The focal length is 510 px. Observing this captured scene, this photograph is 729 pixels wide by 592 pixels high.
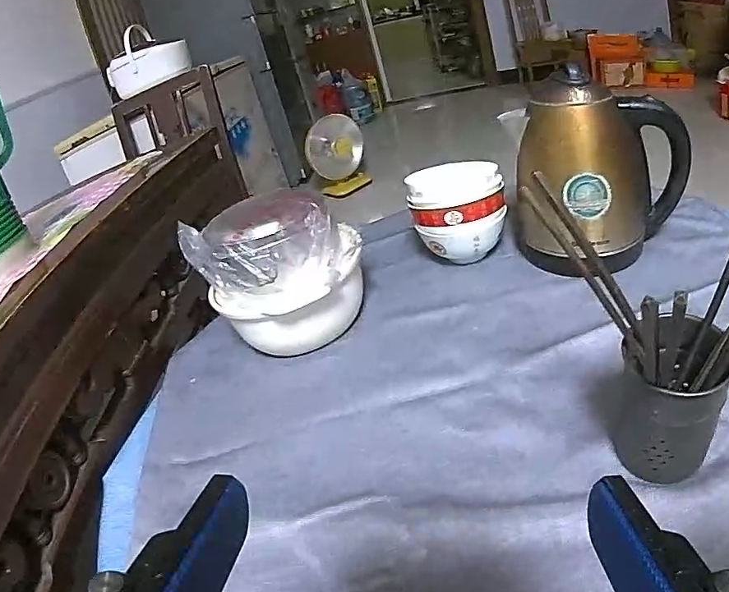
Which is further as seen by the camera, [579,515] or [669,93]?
[669,93]

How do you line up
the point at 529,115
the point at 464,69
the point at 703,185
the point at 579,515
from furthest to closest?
1. the point at 464,69
2. the point at 703,185
3. the point at 529,115
4. the point at 579,515

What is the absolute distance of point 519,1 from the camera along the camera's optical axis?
3.80m

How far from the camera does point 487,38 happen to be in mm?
4110

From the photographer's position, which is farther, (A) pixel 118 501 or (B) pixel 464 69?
(B) pixel 464 69

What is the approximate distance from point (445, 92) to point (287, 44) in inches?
72.58

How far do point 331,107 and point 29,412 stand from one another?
4.01m

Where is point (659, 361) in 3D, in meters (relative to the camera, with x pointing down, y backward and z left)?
(0.043, -0.315, -0.210)

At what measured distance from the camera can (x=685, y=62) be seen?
342.2cm

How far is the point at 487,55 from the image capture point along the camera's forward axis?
4.21 m

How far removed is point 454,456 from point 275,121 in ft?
8.99

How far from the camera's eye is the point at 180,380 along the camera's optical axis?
22.94 inches

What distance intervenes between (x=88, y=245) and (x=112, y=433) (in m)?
0.22

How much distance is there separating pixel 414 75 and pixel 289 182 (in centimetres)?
258.0

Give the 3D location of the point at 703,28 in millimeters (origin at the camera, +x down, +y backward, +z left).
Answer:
(-2598, -3393, -3002)

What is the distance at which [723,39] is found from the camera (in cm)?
329.2

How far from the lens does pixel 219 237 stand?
0.51m

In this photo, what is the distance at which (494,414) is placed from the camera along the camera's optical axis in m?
0.41

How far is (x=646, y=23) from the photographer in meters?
3.75

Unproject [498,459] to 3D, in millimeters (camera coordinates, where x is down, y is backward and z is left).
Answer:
(128, -372, -105)

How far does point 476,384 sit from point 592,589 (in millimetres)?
221

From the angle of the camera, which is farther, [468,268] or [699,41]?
[699,41]

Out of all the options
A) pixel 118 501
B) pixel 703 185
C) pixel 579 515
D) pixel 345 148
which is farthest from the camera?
pixel 345 148
